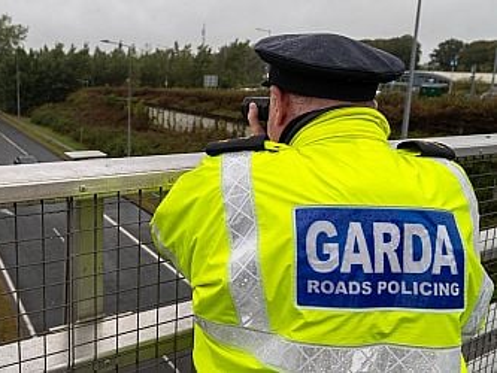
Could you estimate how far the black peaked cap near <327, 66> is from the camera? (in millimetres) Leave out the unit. 1776
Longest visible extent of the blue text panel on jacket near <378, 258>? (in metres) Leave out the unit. 0.320
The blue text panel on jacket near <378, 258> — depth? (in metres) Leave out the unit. 1.703
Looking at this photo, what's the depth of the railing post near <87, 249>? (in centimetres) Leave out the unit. 226.7
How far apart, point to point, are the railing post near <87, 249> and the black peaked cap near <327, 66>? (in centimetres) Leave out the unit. 81.8
